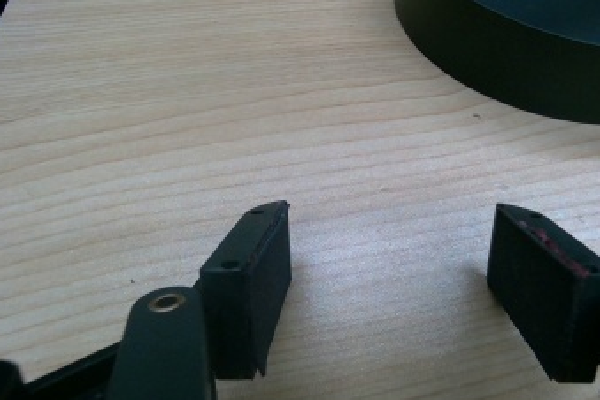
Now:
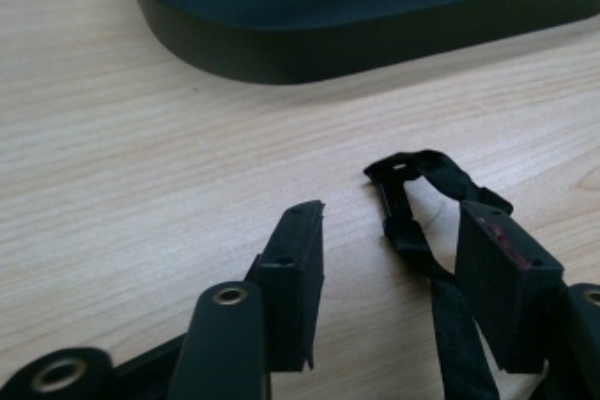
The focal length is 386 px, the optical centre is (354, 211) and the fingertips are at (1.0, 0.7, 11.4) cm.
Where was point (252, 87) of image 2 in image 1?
[547, 121]
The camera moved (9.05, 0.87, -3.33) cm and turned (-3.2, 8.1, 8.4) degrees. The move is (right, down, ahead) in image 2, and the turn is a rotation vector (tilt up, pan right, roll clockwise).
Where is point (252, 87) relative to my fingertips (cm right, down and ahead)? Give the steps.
Match in image 1: (547, 121)
Lens distortion: small
Corrected for the turn = (547, 121) rotated by (3.2, -8.1, -8.4) degrees = (470, 81)
Shift in x = 470 - 252 = 218 px
Pixels from centre = 470 - 354 = 116 px
Depth = (focal length · move right - pixels from centre · move ahead) / shift = (386 · 9.05 - 116 · (-3.33)) / 218 = (3493.3 - (-386.28)) / 218 = 3879.58 / 218 = 17.8 cm
Right of the camera = (x - centre x) · depth / focal length = (252 - 354) · 17.8 / 386 = -4.7 cm
Down from the camera = (y - centre y) · depth / focal length = (87 - 211) · 17.8 / 386 = -5.7 cm
Offset = (right, down, depth) - fingertips = (-4.7, -5.7, 17.8) - (1.0, 0.7, 11.4) = (-5.7, -6.4, 6.4) cm
Between the fingers? no
